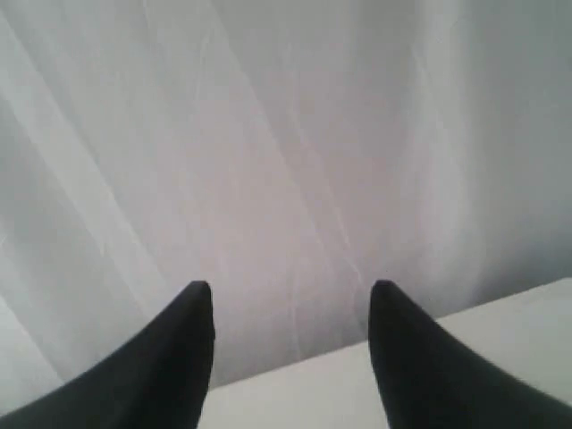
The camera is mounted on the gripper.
Input: point (32,75) further from lens than point (279,321)
Answer yes or no.
Output: No.
Input: Give the depth of point (488,366) relative to the camera. Measure in centimeters. Tell me briefly.
Output: Roughly 8 cm.
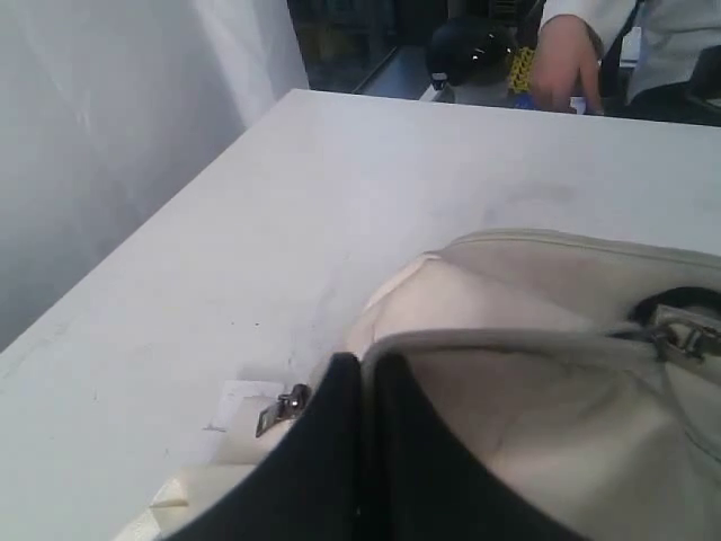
Input: point (296,520) further from lens than point (291,246)
Answer yes or no.
Output: No.
Input: Give the depth of point (603,197) relative to the camera. Measure in centimeters. Tell me briefly.
Output: Roughly 51 cm.
